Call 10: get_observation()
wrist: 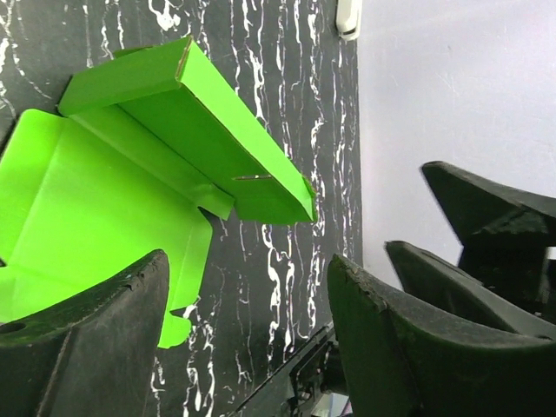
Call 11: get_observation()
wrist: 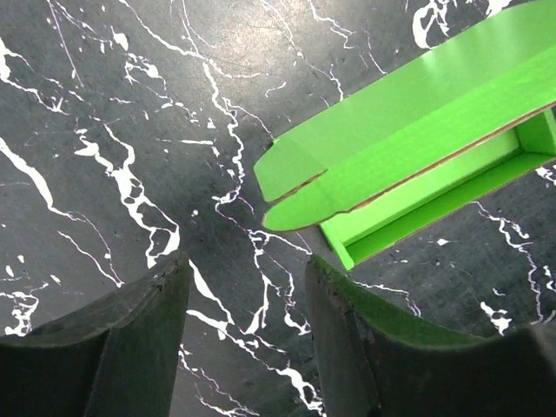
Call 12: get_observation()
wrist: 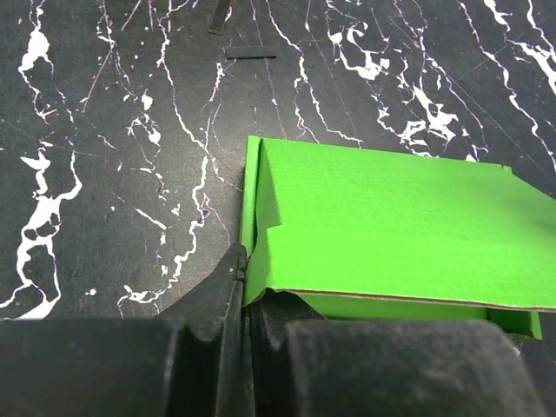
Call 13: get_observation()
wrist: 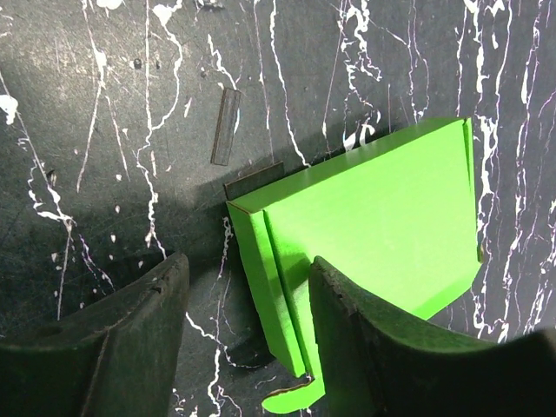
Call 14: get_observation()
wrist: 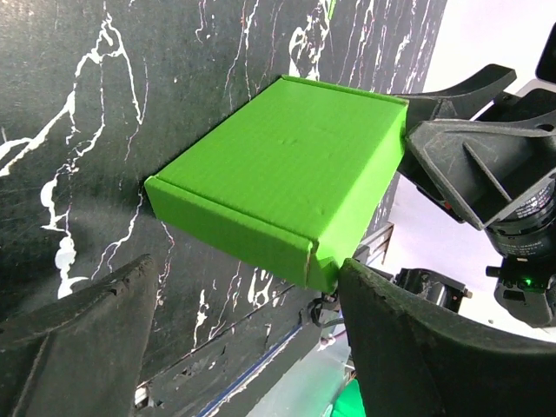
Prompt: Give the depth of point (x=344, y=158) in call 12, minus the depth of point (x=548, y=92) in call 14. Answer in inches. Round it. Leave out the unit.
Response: -4

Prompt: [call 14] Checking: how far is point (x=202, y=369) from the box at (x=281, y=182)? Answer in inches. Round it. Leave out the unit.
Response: 7

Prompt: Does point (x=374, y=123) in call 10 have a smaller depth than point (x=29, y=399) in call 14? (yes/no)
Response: No

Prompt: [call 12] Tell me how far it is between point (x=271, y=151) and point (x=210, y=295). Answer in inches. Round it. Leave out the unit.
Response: 3

